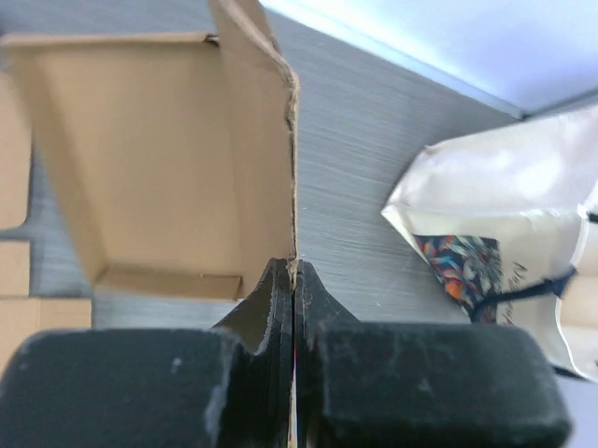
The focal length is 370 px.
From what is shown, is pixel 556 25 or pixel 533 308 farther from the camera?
pixel 556 25

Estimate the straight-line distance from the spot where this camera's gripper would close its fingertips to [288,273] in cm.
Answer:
2.1

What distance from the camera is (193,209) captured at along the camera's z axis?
0.303 meters

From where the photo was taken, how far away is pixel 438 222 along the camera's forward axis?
495mm

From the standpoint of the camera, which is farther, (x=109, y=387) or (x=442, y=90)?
(x=442, y=90)

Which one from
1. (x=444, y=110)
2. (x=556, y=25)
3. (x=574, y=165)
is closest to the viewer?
(x=574, y=165)

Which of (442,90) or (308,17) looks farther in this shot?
(442,90)

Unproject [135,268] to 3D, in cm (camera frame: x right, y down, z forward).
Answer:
(-15.9, 4.1, 35.3)

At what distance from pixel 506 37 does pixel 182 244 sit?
55.7 cm

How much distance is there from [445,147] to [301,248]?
26.6 centimetres

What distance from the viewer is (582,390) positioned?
0.563 m

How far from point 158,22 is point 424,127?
418mm

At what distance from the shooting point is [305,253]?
1.647 ft

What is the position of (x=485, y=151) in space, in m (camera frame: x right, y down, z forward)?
(0.245, -0.098, 0.482)

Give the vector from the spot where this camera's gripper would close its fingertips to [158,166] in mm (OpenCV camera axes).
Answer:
(-107, -64, 135)

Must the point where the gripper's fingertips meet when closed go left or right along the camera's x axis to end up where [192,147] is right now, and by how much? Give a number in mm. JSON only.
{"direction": "left", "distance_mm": 76}

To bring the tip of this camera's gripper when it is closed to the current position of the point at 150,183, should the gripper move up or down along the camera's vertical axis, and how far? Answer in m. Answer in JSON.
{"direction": "up", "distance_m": 0.053}

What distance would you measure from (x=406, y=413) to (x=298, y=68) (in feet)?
1.771

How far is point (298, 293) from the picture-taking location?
0.109 meters

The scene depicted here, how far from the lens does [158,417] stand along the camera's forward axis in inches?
1.15

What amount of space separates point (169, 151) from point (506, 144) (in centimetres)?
41.3

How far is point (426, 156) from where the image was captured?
0.563 m

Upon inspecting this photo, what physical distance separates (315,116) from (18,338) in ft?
1.430

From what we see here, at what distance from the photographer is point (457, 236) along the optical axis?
1.609 feet

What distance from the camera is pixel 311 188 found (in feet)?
1.678

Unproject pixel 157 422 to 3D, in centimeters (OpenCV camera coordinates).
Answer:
(-1.1, 1.6, 2.9)

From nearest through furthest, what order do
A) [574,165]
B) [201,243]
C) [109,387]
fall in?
[109,387] < [201,243] < [574,165]
